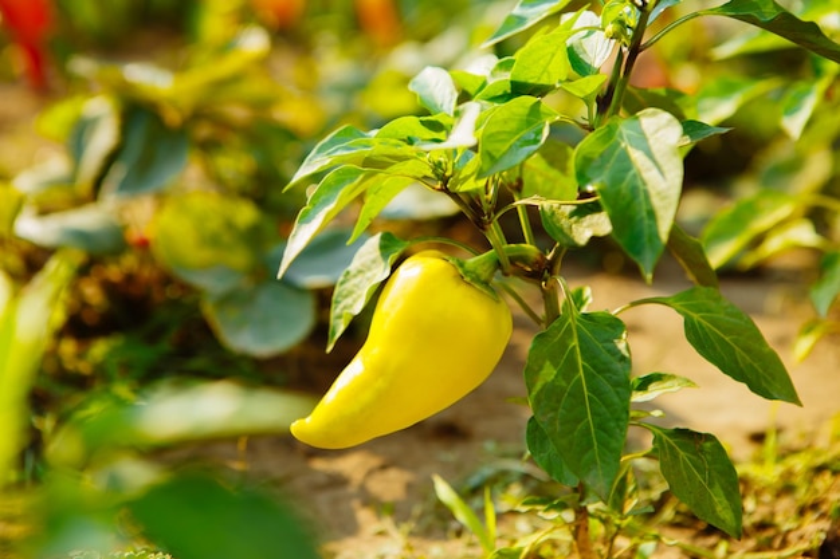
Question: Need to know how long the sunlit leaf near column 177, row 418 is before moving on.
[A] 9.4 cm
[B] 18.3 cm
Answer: A

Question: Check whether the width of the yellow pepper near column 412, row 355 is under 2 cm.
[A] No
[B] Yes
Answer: A

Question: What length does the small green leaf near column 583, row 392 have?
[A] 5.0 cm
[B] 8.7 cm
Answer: B

